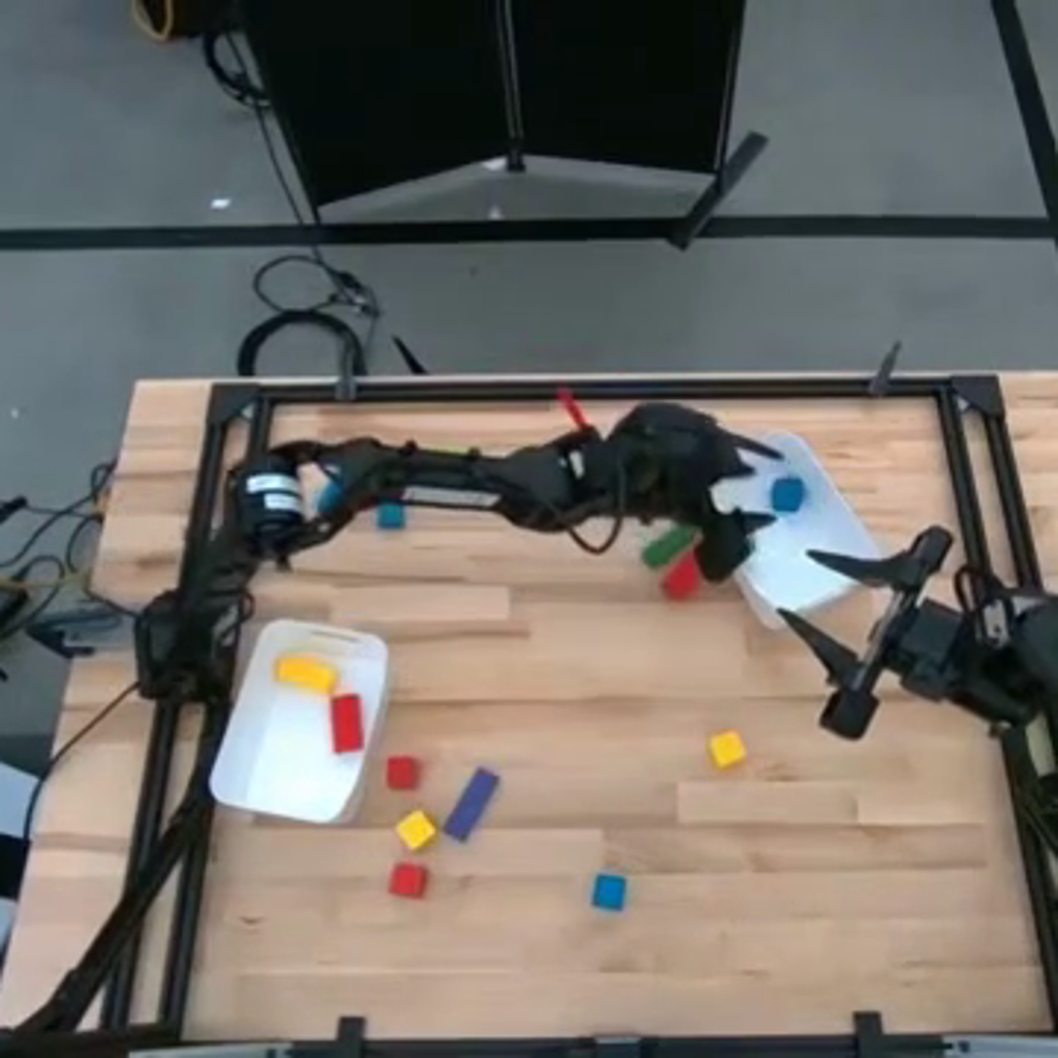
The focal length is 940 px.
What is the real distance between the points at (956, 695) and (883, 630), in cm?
7.4
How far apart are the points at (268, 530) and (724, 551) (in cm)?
41.2
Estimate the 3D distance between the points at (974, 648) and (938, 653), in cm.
7.1
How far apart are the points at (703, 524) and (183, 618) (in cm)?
50.2
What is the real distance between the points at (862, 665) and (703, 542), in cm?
22.9
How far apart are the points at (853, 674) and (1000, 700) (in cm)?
11.2
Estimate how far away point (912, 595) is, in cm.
74.6
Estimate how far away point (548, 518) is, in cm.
85.7
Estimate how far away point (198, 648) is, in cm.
90.4
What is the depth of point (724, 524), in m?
0.907
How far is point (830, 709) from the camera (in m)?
0.776
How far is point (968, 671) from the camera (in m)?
0.724
